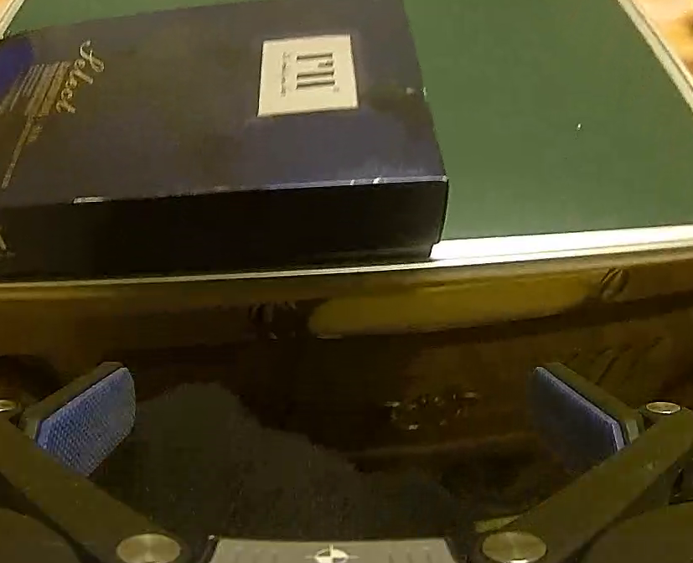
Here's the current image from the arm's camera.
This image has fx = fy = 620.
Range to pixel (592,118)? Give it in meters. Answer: 0.380 meters.
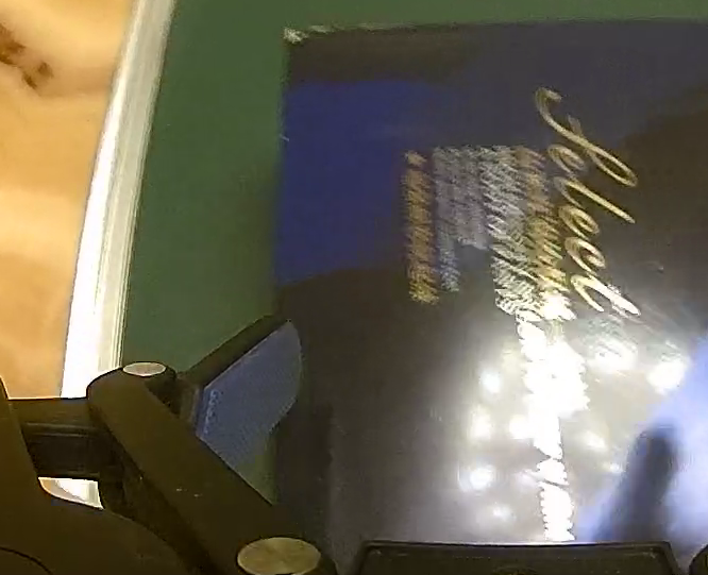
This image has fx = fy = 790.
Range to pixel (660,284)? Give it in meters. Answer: 0.194 meters.
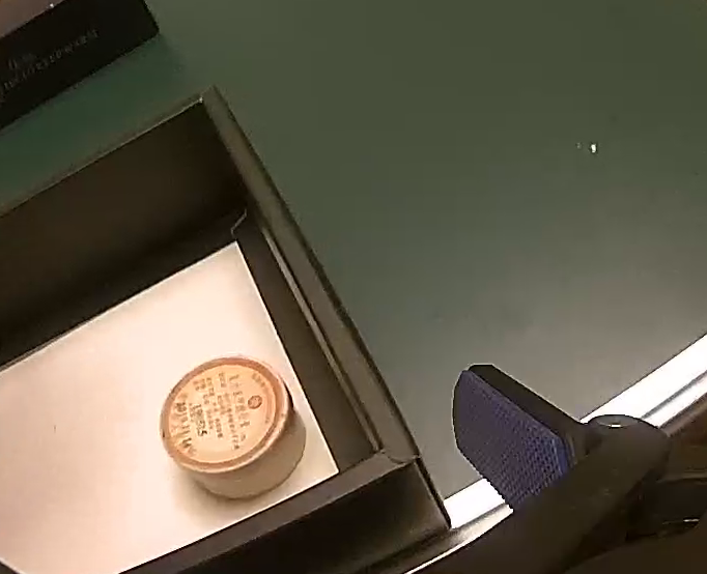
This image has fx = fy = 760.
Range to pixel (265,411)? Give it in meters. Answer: 0.226 meters.
